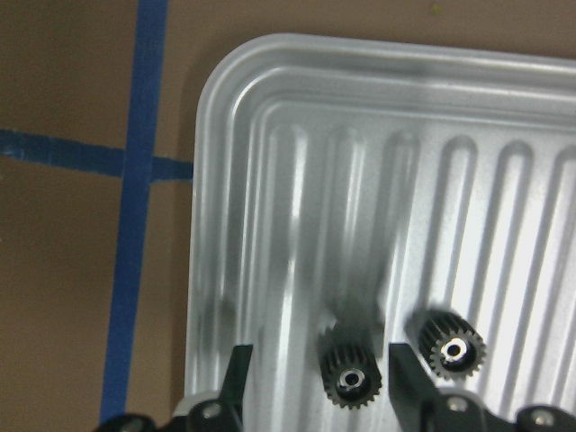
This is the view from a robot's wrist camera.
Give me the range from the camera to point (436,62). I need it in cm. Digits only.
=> 13.7
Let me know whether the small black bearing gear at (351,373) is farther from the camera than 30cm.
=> No
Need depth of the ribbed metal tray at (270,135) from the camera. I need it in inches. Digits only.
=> 5.7
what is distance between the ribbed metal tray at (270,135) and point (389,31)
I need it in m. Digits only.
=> 0.053
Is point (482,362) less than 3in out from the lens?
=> No
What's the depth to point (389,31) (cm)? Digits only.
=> 14.0
